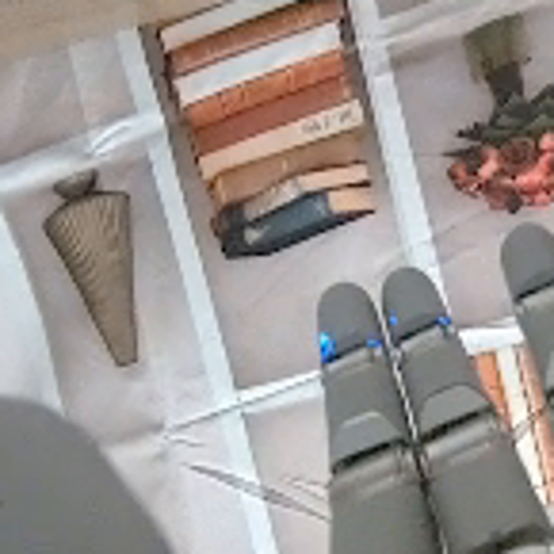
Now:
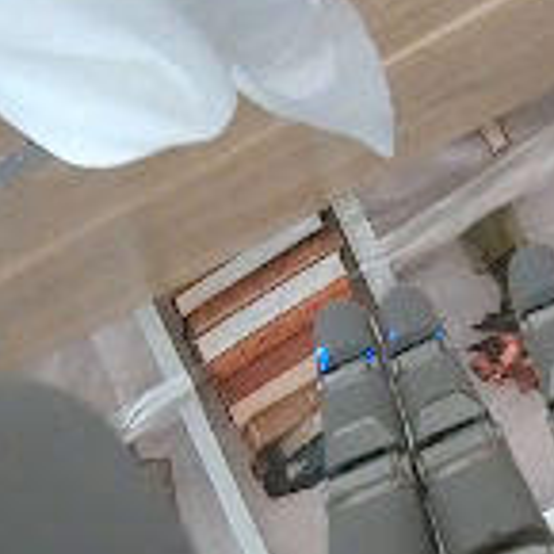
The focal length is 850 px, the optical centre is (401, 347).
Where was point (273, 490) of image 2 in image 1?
[230, 250]
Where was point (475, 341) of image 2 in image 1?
[458, 147]
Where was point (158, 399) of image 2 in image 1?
[127, 131]
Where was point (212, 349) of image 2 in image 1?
[190, 93]
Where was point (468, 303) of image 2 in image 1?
[458, 109]
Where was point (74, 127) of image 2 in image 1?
out of view
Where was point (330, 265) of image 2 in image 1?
[326, 34]
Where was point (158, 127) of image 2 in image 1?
out of view
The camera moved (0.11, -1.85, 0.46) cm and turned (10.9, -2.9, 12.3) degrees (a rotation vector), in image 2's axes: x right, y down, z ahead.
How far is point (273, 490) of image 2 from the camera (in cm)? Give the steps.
Match in image 1: (230, 250)
Lens distortion: small, but non-square pixels can throw off triangulation
Depth ≈ 60.5 cm
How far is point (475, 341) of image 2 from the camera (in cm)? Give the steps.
Match in image 1: (458, 147)
Lens distortion: small, but non-square pixels can throw off triangulation
Depth ≈ 56.0 cm
